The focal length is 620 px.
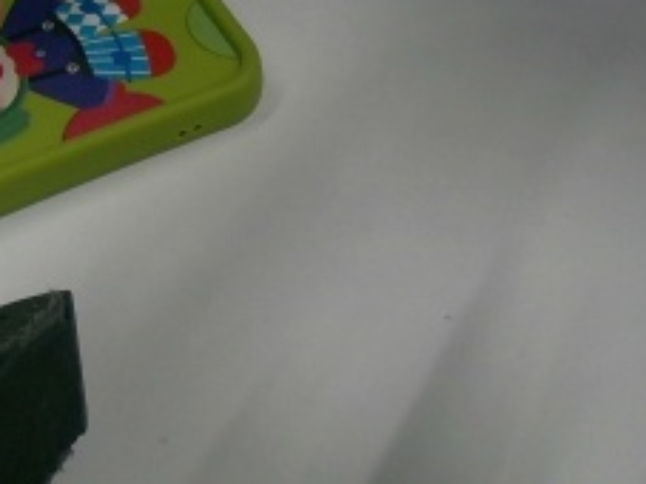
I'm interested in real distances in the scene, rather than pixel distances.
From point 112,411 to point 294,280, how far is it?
0.172ft

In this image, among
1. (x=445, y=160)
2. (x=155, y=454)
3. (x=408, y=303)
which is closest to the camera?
(x=155, y=454)

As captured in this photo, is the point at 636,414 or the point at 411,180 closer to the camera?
the point at 636,414

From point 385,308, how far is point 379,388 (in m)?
0.02

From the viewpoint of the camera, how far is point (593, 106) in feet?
0.65

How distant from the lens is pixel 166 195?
0.539 ft

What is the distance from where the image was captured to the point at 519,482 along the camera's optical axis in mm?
136

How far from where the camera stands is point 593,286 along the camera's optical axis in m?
0.17

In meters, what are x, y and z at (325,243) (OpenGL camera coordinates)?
(0.001, -0.001, -0.162)

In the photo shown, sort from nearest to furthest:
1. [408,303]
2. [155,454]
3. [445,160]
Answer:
[155,454]
[408,303]
[445,160]

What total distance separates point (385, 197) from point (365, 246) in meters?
0.02

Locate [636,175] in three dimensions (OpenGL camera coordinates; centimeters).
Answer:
(9.5, 2.0, -18.6)

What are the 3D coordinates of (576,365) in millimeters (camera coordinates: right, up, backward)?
(63, -31, -152)

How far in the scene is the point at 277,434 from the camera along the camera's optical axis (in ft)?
0.45

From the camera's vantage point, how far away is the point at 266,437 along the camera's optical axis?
135 millimetres

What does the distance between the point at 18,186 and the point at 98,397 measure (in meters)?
0.06

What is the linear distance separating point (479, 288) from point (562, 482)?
5.0 centimetres

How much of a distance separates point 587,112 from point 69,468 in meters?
0.18

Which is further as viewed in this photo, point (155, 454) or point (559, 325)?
point (559, 325)

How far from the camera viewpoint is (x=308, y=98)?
0.19 metres

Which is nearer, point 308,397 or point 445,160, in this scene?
point 308,397

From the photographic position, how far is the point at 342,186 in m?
0.17

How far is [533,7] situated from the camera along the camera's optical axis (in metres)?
0.22
